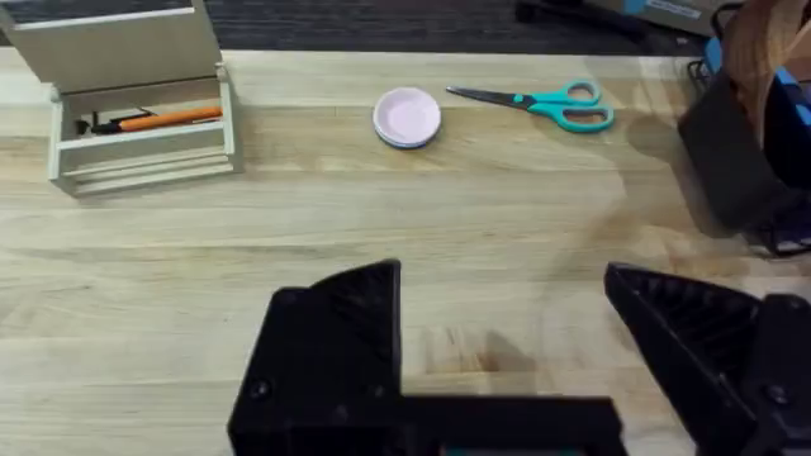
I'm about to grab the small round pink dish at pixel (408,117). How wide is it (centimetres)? 8.3 cm
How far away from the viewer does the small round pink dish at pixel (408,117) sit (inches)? 22.3 in
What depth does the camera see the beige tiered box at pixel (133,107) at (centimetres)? 54.3 cm
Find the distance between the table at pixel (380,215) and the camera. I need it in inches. 20.5 in
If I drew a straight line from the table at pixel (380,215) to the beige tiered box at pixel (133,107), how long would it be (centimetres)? 32.0 cm
